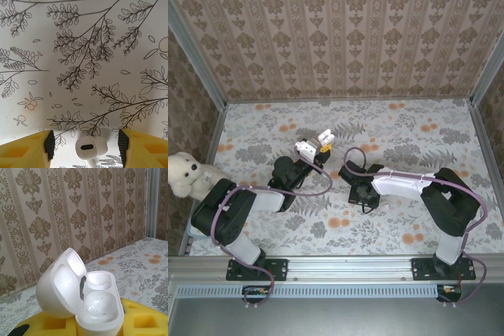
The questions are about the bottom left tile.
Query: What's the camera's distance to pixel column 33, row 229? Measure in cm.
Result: 46.9 centimetres.
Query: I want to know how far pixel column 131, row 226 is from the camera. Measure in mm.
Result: 719 millimetres.
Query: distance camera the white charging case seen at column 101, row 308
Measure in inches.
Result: 2.8 inches.
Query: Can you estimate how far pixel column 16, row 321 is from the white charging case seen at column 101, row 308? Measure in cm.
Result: 34.7 centimetres.
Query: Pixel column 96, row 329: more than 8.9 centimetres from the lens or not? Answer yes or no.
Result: No.
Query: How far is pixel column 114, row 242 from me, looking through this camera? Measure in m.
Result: 0.680 metres.
